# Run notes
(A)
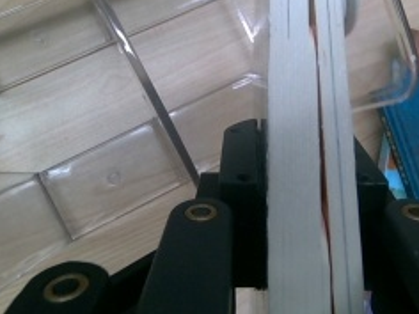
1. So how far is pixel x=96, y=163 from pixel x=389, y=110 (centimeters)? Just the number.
19.0
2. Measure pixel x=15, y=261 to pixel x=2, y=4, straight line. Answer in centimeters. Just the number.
15.7
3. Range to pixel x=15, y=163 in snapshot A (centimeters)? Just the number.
24.5
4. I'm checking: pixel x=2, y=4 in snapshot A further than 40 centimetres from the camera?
No
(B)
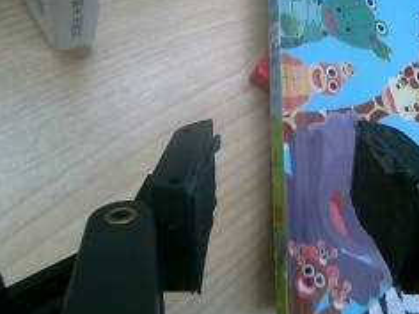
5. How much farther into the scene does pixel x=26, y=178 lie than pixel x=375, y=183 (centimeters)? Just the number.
5.4
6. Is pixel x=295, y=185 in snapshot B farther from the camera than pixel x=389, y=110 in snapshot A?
No
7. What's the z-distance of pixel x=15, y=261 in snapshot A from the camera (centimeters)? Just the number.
24.5
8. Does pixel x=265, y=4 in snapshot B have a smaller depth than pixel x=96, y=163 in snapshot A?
Yes
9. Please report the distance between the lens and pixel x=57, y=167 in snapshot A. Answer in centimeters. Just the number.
24.7
